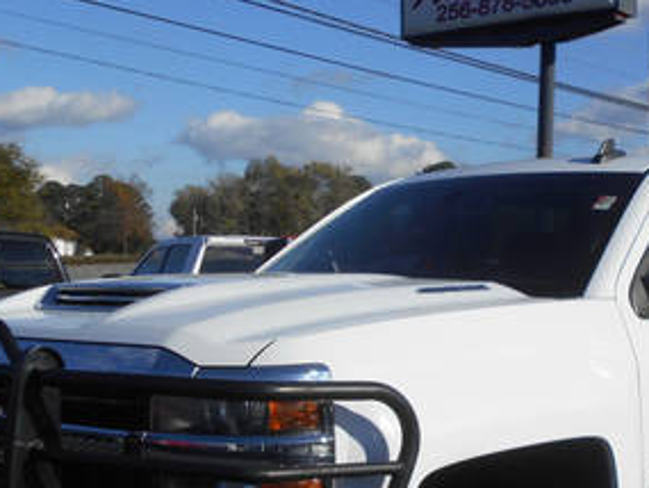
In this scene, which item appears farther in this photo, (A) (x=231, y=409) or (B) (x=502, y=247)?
(B) (x=502, y=247)

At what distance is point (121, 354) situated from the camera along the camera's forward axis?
2.90 m

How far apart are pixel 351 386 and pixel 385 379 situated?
0.18 metres

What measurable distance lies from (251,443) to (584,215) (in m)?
1.82

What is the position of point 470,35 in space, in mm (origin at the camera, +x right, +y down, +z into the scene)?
(2927, -4141, 23263)

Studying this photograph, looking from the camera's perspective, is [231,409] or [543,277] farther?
[543,277]

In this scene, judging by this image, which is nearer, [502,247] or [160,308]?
[160,308]

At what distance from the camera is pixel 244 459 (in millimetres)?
2589

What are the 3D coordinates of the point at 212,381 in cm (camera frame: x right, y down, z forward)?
(-25, 31, 256)

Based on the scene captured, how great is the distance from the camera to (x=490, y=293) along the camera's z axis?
11.7 feet

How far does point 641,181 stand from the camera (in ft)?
13.2

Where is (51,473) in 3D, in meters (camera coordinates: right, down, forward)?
(-0.65, 0.55, 2.80)

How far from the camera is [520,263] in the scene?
393 centimetres

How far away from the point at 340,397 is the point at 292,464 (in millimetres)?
184

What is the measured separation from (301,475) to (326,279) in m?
1.40

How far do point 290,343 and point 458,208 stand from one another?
179 centimetres

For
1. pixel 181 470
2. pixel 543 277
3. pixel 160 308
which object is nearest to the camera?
pixel 181 470

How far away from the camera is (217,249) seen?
47.5ft

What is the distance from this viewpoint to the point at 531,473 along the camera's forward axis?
335 centimetres

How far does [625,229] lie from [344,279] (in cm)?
95

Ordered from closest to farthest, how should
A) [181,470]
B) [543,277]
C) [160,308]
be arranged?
[181,470]
[160,308]
[543,277]

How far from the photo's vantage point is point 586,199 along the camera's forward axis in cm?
404

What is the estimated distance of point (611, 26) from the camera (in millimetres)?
21704
